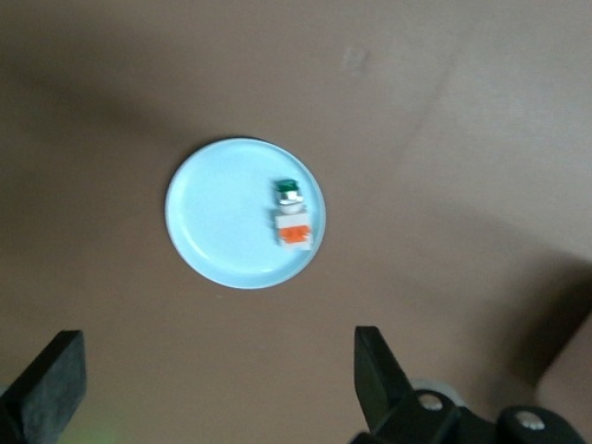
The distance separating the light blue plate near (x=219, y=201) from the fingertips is 38.4cm.
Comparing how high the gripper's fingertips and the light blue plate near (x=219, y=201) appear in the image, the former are lower.
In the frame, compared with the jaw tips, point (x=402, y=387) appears lower.
